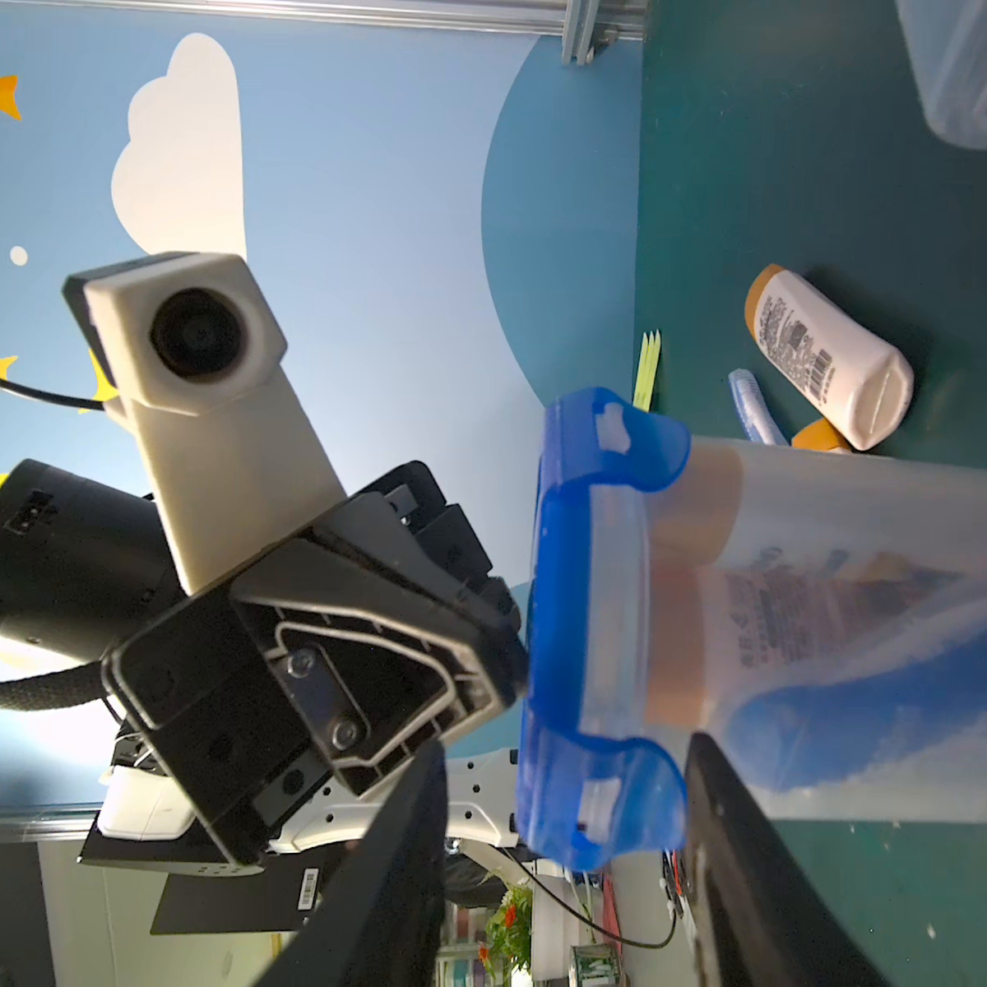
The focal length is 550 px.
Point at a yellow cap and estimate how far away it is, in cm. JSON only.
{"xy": [751, 306], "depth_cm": 30.0}
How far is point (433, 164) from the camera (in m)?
0.695
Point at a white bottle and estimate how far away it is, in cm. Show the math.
Location: (850, 372)
Edges: (794, 383), (856, 323)
Size in pixels = √((856 − 794)² + (383 − 323)²) = 86 px
Physical size ≈ 3.4 cm
Depth = focal length × physical size / size in pixels = 550 × 3.4 / 86 = 21.7 cm
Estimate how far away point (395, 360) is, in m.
0.733
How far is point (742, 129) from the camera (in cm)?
36.4
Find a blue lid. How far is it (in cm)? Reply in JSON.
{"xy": [609, 783], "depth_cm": 9.5}
